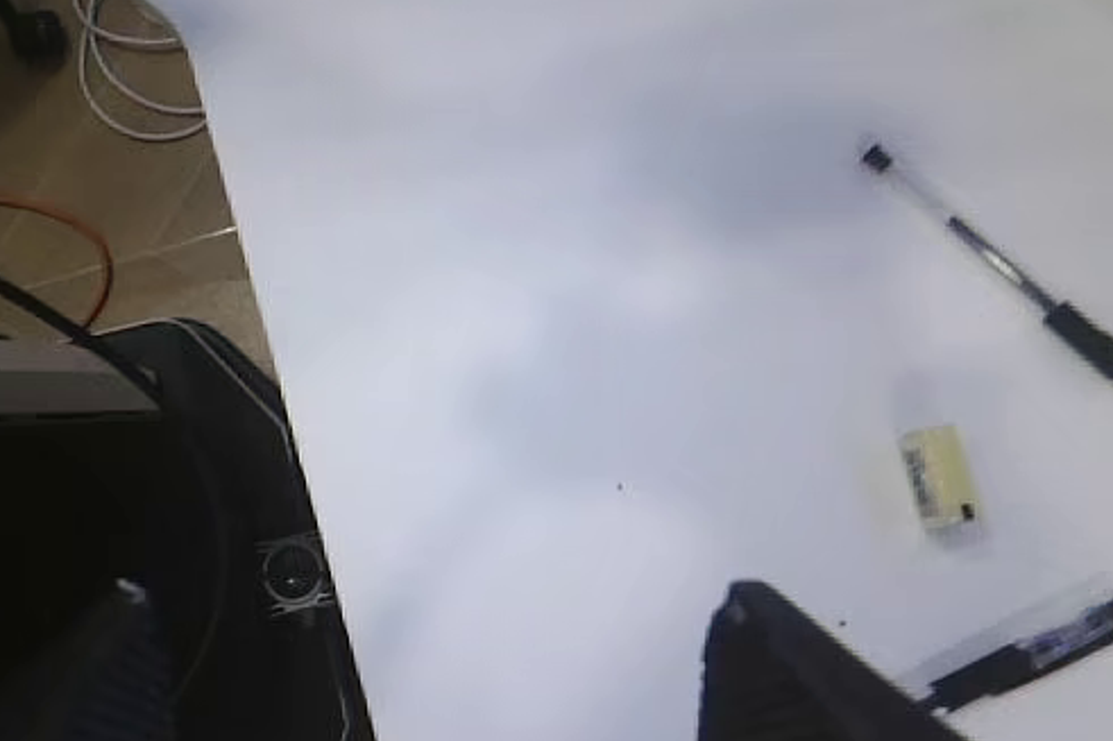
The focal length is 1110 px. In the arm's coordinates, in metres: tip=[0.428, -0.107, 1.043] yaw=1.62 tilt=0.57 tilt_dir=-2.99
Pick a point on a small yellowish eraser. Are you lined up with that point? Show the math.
Small yellowish eraser: pixel (937, 461)
Going straight down, the gripper lands at: (461, 559)
Error right in the image ~ 0.152 m
Error up in the image ~ 0.032 m
Image right, in the arm's axes = (cos(yaw), sin(yaw)) = (cos(1.62), sin(1.62)) = (-0.049, 0.999)
Image up, in the arm's axes = (-sin(yaw), cos(yaw)) = (-0.999, -0.049)
Move = error right * image right + error up * image up = 0.152 * (-0.049, 0.999) + 0.032 * (-0.999, -0.049) = (-0.039, 0.150) m
Target = tip + move = (0.428, -0.107) + (-0.039, 0.150) = (0.389, 0.043) m
Length of the move = sqrt((-0.039)**2 + 0.150**2) = 0.155 m
Lined up (within 0.02 m)? 0.155 >= 0.02, so no
